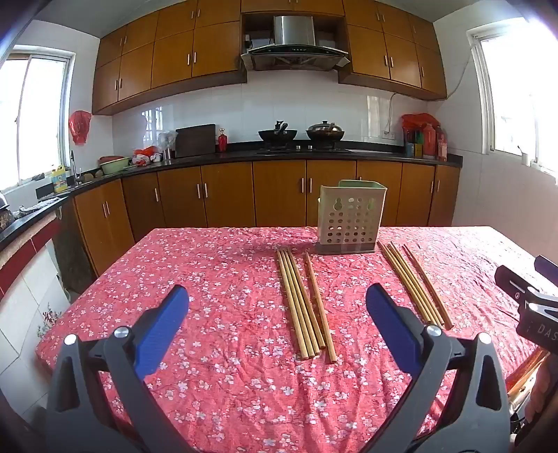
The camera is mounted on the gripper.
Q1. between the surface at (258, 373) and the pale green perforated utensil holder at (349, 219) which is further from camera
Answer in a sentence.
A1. Between the surface at (258, 373) and the pale green perforated utensil holder at (349, 219), the object deeper in the scene is the pale green perforated utensil holder at (349, 219).

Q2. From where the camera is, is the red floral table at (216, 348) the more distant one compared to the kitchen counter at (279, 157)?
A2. Nope.

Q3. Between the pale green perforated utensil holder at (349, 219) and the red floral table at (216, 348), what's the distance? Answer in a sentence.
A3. The 3D distance between the pale green perforated utensil holder at (349, 219) and the red floral table at (216, 348) comes to 33.0 cm.

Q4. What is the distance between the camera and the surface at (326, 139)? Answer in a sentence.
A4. From the lens, the surface at (326, 139) is about 161.2 cm away.

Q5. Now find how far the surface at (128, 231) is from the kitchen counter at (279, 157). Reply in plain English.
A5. Straight-line distance, the kitchen counter at (279, 157) to the surface at (128, 231): 144.9 cm.

